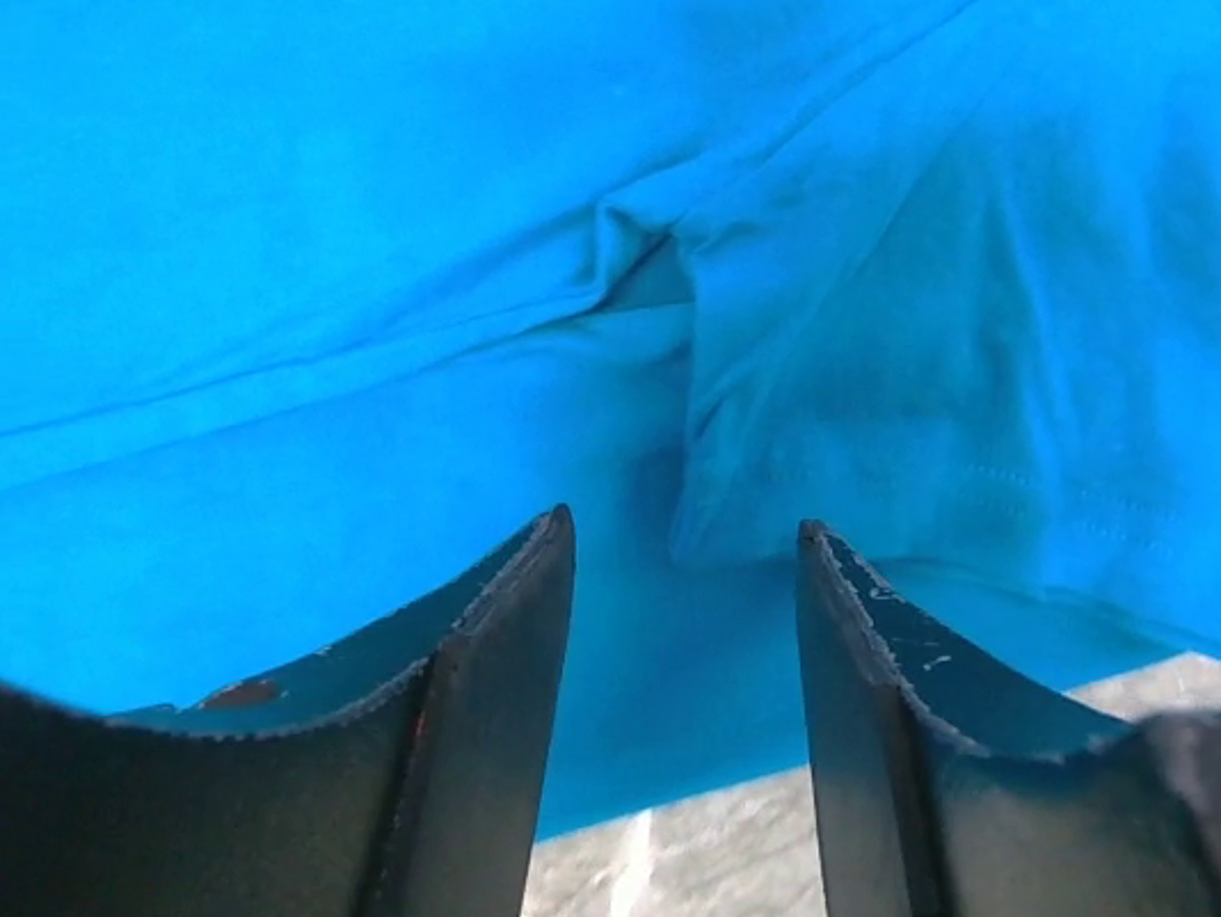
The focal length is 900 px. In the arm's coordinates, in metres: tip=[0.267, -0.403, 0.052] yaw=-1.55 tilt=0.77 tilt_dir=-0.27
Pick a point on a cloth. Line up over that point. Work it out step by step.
Cloth: pixel (993, 225)
Going straight down, the gripper lands at: (647, 494)
Error right in the picture ~ 0.067 m
Error up in the picture ~ 0.054 m
Picture right, in the arm's axes = (cos(yaw), sin(yaw)) = (cos(-1.55), sin(-1.55)) = (0.021, -1.000)
Picture up, in the arm's axes = (-sin(yaw), cos(yaw)) = (1.000, 0.021)
Move = error right * picture right + error up * picture up = 0.067 * (0.021, -1.000) + 0.054 * (1.000, 0.021) = (0.055, -0.066) m
Goal = tip + move = (0.267, -0.403) + (0.055, -0.066) = (0.322, -0.469) m
Length of the move = sqrt(0.055**2 + (-0.066)**2) = 0.086 m
Lined up before moving (within 0.02 m)? 0.086 >= 0.02, so no
